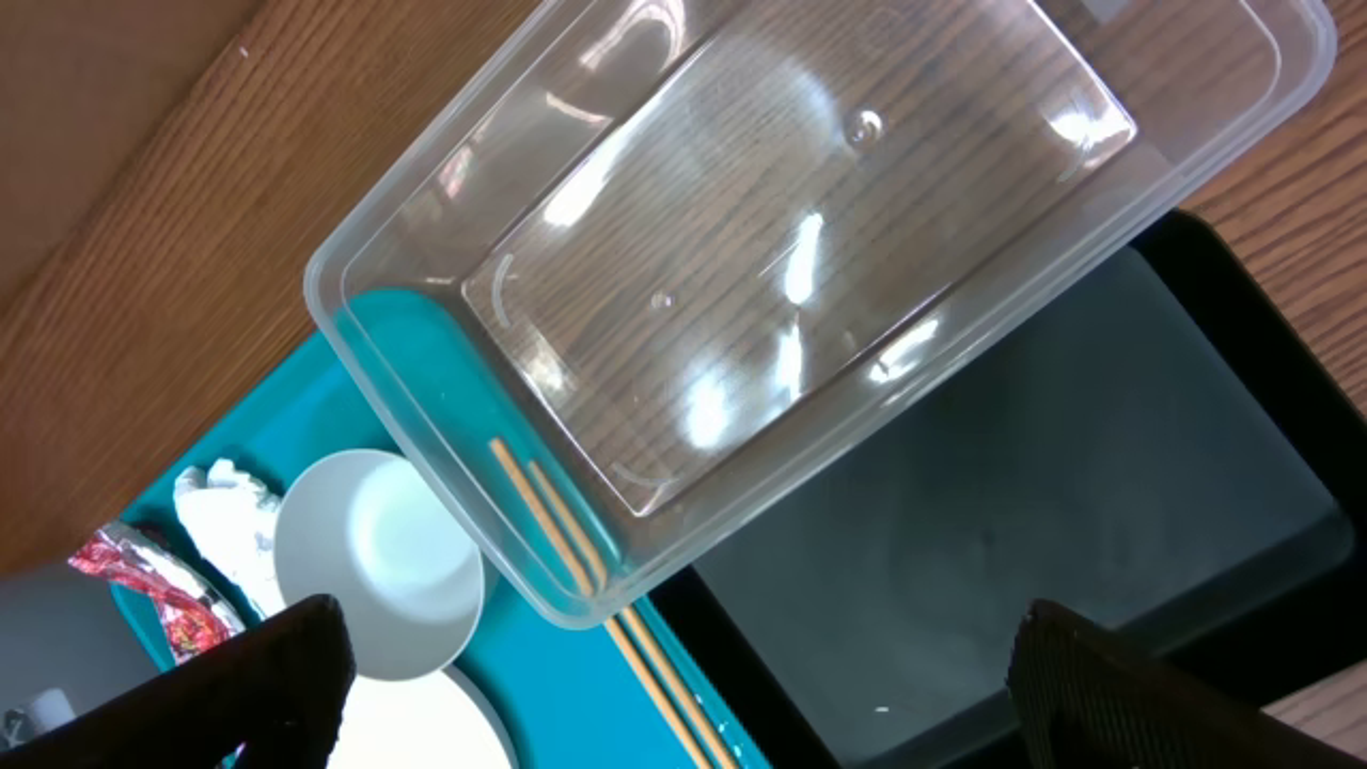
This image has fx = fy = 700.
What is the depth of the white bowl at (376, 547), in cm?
35.6
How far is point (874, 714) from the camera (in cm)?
33.7
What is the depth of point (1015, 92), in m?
0.29
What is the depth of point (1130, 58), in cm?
28.1
